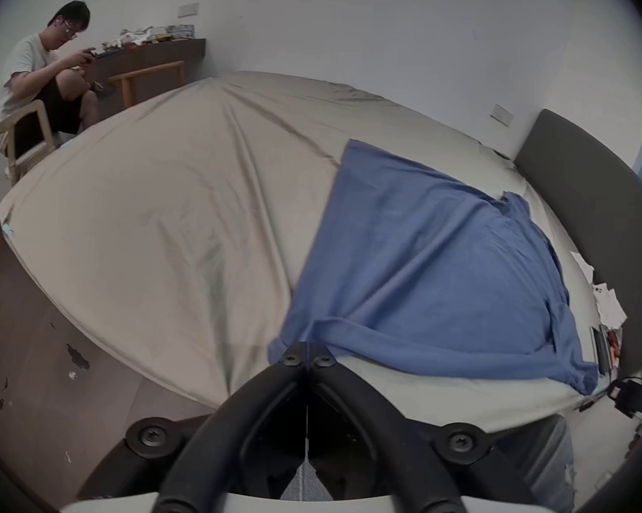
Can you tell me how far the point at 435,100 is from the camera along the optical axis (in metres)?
1.03

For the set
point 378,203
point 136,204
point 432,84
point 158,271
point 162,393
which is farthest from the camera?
point 432,84

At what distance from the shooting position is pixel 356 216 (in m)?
0.32

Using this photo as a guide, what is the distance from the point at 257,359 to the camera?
0.18m

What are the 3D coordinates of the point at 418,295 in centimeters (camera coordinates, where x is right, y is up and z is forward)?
(11.4, -4.6, 24.6)

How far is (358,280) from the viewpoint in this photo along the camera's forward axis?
0.25m

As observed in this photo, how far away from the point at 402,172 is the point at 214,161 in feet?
1.23

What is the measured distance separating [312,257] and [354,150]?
0.32 m

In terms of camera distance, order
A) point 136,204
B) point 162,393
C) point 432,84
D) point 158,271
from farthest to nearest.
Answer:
point 432,84, point 136,204, point 158,271, point 162,393

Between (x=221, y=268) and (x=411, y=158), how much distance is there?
0.53m

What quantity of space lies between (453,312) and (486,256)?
0.529 ft

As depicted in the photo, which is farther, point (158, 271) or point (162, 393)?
point (158, 271)

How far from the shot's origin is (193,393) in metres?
0.14

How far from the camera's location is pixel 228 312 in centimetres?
19.7

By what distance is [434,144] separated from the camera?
693 millimetres

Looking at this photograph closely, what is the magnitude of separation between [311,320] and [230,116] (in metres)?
0.55

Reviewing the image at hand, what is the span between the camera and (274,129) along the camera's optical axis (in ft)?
1.50

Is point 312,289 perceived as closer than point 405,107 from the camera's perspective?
Yes

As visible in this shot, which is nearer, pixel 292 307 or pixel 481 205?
pixel 292 307

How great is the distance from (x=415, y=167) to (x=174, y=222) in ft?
1.64

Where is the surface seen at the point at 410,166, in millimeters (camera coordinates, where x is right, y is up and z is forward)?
(209, 207, 471)

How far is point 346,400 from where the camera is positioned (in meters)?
0.07

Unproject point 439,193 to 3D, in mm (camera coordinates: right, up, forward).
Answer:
(247, 128, 417)
